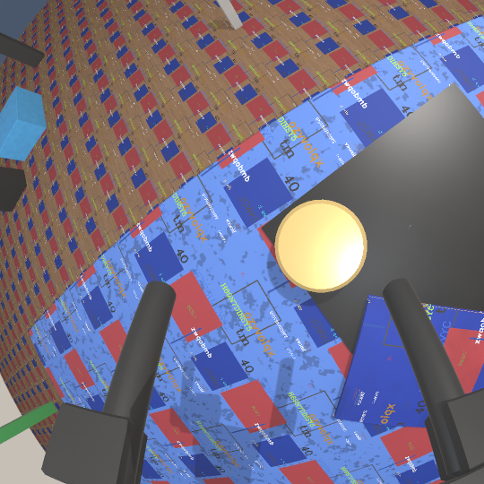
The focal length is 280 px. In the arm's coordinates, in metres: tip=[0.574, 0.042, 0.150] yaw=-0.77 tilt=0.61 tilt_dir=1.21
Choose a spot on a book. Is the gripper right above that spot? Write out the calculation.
Book: pixel (392, 377)
Spot straight below the gripper: (311, 256)
Offset right in the picture ≈ 0.092 m
Offset up in the picture ≈ -0.135 m
Picture right, in the arm's axes = (cos(yaw), sin(yaw)) = (cos(-0.77), sin(-0.77)) = (0.718, -0.696)
Picture up, in the arm's axes = (-sin(yaw), cos(yaw)) = (0.696, 0.718)
Move = offset right × picture right + offset up × picture up = 0.092 × (0.718, -0.696) + (-0.135) × (0.696, 0.718) = (-0.028, -0.161) m
Goal = tip + move = (0.574, 0.042) + (-0.028, -0.161) = (0.546, -0.119) m
Distance to move = √((-0.028)² + (-0.161)²) = 0.163 m
Lined up (within 0.02 m)? 0.163 ≥ 0.02, so no
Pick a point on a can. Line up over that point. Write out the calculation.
Can: pixel (321, 246)
Spot straight below the gripper: (311, 256)
Offset right in the picture ≈ 0.009 m
Offset up in the picture ≈ 0.009 m
Picture right, in the arm's axes = (cos(yaw), sin(yaw)) = (cos(-0.77), sin(-0.77)) = (0.718, -0.696)
Picture up, in the arm's axes = (-sin(yaw), cos(yaw)) = (0.696, 0.718)
Move = offset right × picture right + offset up × picture up = 0.009 × (0.718, -0.696) + 0.009 × (0.696, 0.718) = (0.013, 0.000) m
Goal = tip + move = (0.574, 0.042) + (0.013, 0.000) = (0.587, 0.042) m
Distance to move = √(0.013² + 0.000²) = 0.013 m
Lined up before moving (within 0.02 m)? 0.013 < 0.02, so yes
